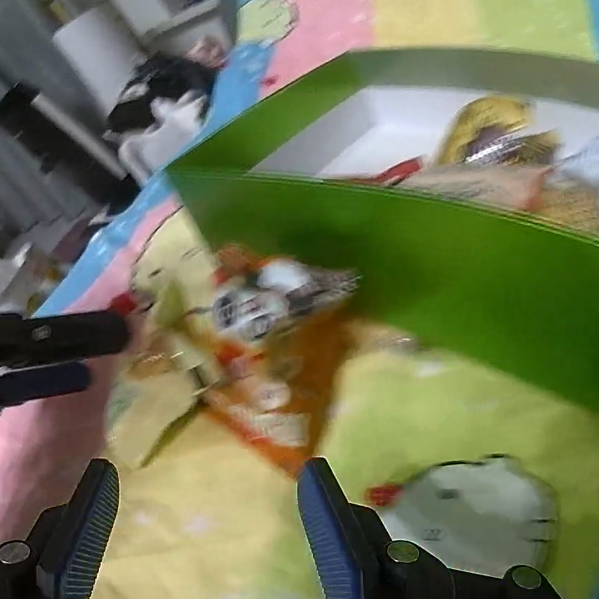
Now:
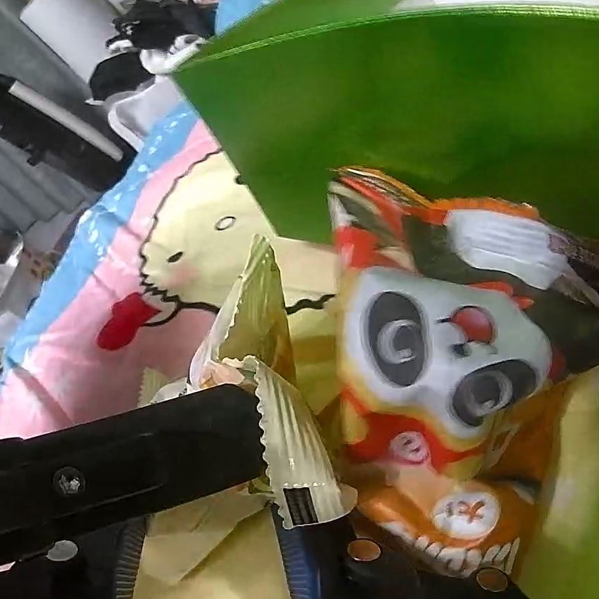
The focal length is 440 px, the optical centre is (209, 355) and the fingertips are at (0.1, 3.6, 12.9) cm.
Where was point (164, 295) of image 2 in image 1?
[143, 297]
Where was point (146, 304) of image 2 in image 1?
[131, 301]
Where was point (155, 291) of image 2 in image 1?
[138, 294]
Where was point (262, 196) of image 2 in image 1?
[214, 243]
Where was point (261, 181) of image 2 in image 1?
[215, 235]
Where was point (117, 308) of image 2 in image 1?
[114, 302]
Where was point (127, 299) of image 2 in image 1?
[118, 298]
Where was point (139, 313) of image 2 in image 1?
[128, 306]
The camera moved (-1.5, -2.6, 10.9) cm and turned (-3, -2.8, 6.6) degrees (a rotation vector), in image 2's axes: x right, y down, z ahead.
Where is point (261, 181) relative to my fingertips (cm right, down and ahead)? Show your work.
In image 1: (215, 235)
Lens distortion: too large to triangulate
Estimated depth ≈ 13.0 cm
Right of the camera ≈ 1.6 cm
Down from the camera ≈ -5.5 cm
Offset = (right, down, depth) - fingertips = (1.6, -5.5, 13.0) - (0.1, 3.6, 12.9) = (1.5, -9.1, 0.1) cm
Is that point where the fingertips would close? no
